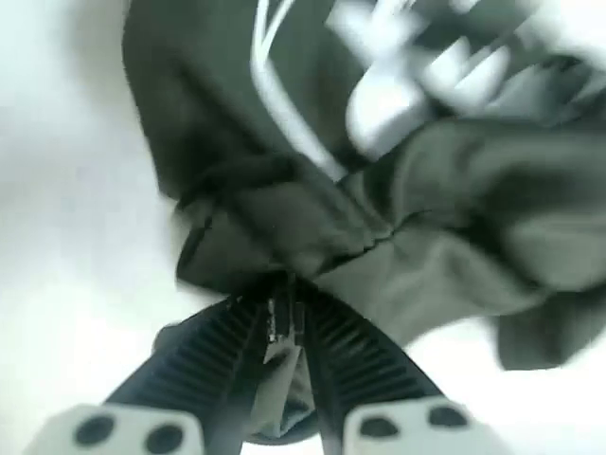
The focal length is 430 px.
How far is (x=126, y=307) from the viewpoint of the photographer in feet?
0.60

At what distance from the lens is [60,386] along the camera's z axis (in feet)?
0.61

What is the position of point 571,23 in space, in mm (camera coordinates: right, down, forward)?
(108, -85, 178)

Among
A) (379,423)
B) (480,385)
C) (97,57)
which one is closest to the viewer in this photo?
(379,423)

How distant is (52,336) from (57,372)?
0.64 inches

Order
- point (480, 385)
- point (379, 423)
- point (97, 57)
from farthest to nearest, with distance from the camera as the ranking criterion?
1. point (480, 385)
2. point (97, 57)
3. point (379, 423)

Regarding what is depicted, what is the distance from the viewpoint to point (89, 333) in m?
0.18

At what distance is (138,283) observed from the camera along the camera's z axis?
18.2 cm

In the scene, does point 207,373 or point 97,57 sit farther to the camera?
point 97,57

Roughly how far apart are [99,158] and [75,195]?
0.02m

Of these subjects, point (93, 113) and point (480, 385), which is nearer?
point (93, 113)

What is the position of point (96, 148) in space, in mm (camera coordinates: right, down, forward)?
(-84, -31, 167)

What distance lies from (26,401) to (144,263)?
0.08 meters

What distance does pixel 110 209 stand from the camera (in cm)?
17.3

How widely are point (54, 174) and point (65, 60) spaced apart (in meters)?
0.04

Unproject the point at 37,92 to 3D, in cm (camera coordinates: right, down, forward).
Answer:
(-10.2, -5.0, 15.9)

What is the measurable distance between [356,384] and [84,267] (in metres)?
0.14

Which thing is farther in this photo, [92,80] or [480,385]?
[480,385]

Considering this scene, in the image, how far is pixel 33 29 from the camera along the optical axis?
154 mm

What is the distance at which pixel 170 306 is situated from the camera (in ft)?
0.61

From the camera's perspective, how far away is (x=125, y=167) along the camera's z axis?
17.0 centimetres

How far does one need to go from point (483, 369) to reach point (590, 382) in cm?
6.6

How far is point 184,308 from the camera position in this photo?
0.19m
